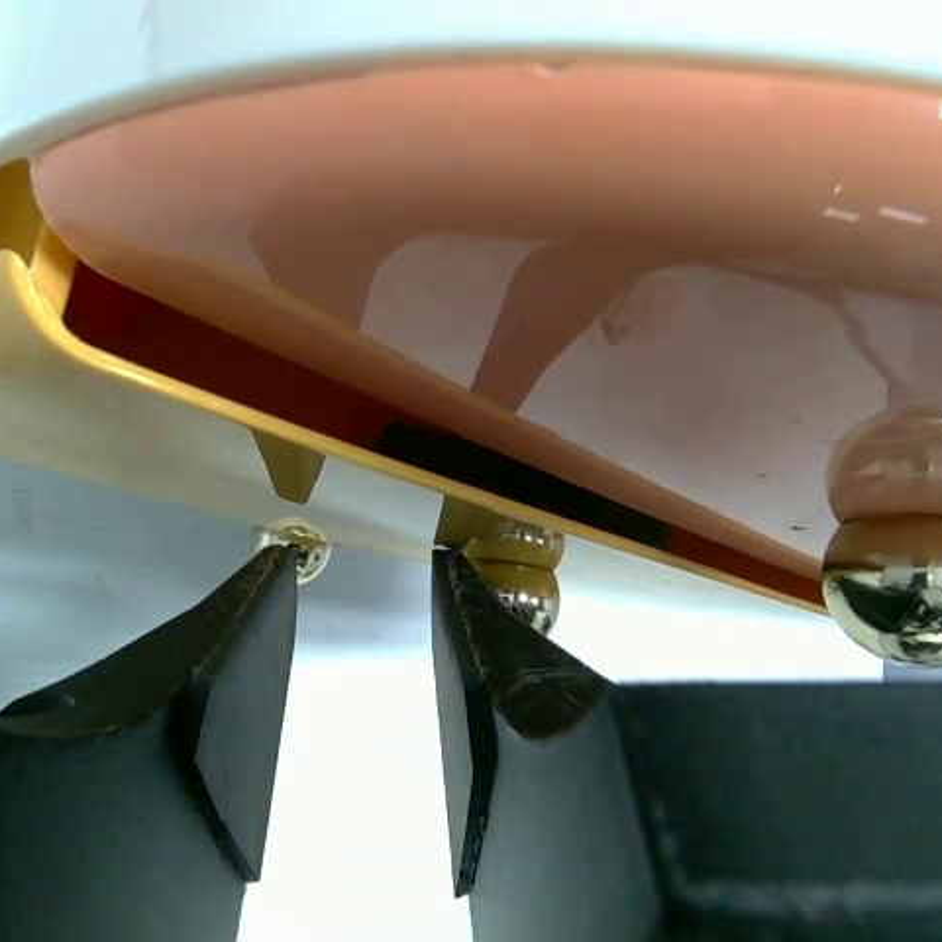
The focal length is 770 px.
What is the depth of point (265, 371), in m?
0.10
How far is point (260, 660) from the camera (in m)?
0.12
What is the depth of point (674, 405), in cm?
8.9
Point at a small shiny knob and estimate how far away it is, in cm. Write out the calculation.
Position in the image: (925, 589)
Opposite edges: (923, 517), (923, 666)
Size in pixels = 666 − 517 = 149 px
True size ≈ 1.9 cm
Distance = focal length × true size ÷ size in pixels = 770 × 1.9 ÷ 149 = 9.8 cm
